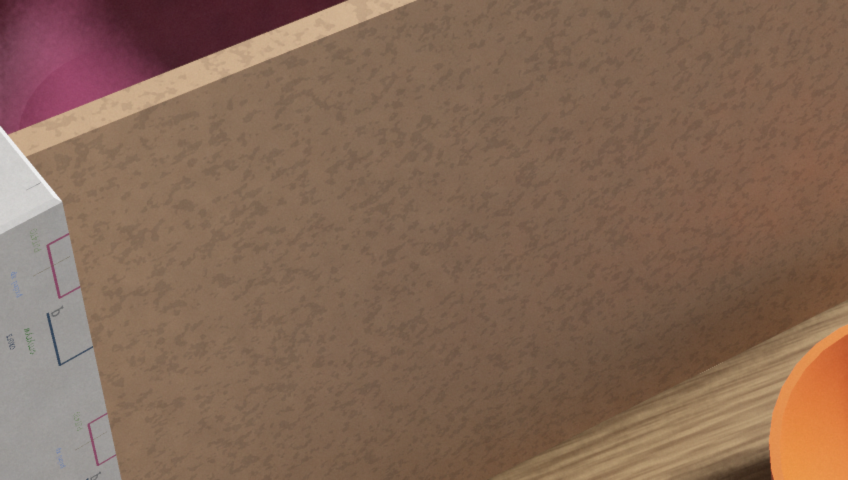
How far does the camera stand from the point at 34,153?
391mm

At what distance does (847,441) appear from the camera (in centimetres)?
59.7

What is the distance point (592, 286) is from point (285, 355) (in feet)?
0.336

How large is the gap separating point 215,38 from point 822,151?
0.190 m

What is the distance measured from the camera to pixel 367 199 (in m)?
0.462

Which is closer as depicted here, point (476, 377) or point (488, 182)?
point (488, 182)

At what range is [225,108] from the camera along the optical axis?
0.412 m

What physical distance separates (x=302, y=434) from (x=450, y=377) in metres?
0.047

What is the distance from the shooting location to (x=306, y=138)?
433mm

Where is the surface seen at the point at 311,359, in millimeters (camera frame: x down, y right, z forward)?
(31, -29, 499)

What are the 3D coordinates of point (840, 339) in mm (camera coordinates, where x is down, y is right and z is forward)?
(30, 126, 581)

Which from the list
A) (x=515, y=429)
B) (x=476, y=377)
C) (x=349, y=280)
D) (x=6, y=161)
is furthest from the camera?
(x=515, y=429)

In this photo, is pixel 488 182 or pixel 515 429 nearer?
pixel 488 182

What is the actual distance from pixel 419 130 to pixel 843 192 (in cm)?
18.8

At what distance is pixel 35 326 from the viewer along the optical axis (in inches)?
12.21

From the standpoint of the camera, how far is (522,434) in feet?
1.938

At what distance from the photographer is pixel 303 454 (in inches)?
20.89

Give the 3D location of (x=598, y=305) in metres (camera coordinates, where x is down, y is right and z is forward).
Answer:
(0.019, 0.051, 0.558)

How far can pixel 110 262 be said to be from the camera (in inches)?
16.85

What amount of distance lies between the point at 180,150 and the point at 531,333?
16.6 centimetres

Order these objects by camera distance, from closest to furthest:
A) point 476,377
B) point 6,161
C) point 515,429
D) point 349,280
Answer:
point 6,161 < point 349,280 < point 476,377 < point 515,429

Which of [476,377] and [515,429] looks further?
[515,429]

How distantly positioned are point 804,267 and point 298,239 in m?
0.214
